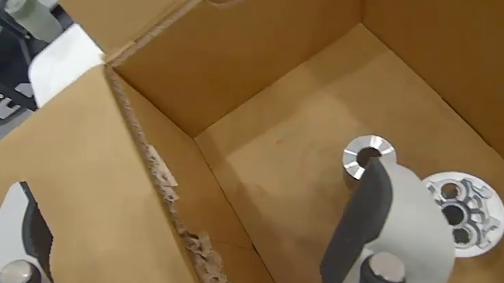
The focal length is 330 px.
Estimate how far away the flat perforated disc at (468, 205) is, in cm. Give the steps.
Real size ~ 5.4 cm
Edges: (454, 171), (489, 251)
Size in pixels = sqrt((489 - 454)**2 + (251 - 171)**2) = 87 px
Depth = focal length * real size / size in pixels = 330 * 5.4 / 87 = 20.5 cm
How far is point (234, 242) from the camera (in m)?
0.266
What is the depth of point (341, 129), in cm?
32.1
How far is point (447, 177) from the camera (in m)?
0.225
